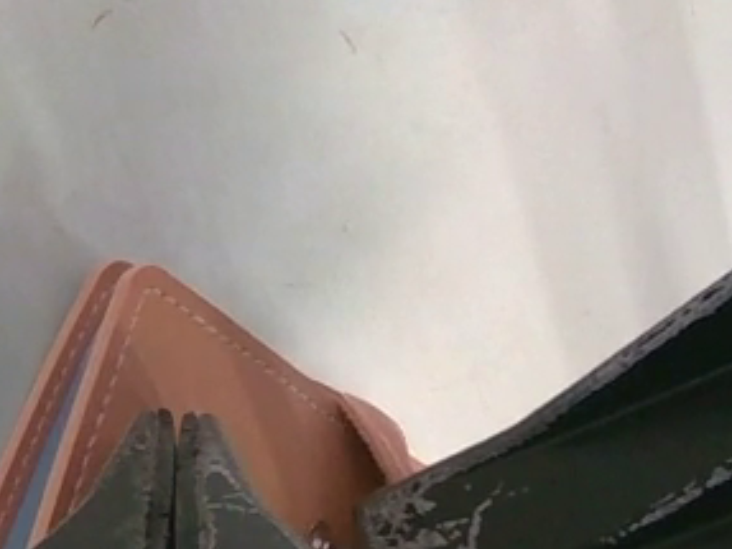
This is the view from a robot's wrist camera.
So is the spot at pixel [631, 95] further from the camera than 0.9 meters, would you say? no
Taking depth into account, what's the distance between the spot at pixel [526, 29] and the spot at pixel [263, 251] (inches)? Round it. 5
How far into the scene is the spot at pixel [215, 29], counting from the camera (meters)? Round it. 0.20
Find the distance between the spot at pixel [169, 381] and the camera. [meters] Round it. 0.17
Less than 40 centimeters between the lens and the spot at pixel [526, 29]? yes
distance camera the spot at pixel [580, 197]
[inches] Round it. 13
